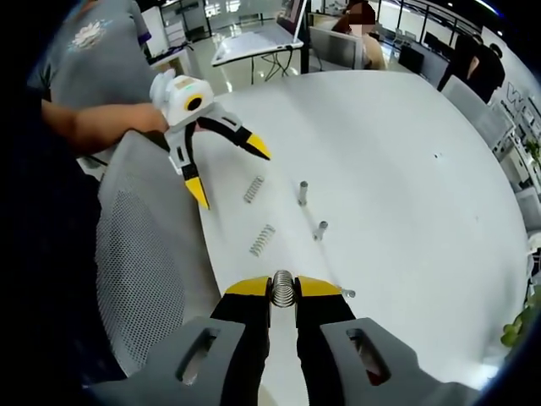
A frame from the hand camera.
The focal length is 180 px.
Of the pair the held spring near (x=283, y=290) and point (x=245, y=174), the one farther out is point (x=245, y=174).
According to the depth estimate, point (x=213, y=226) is 29.7 cm from the camera.
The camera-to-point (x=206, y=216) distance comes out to 30.7 cm.
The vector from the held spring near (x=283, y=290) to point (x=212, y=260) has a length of 19.9 cm.
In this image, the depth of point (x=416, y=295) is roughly 20.6 cm.
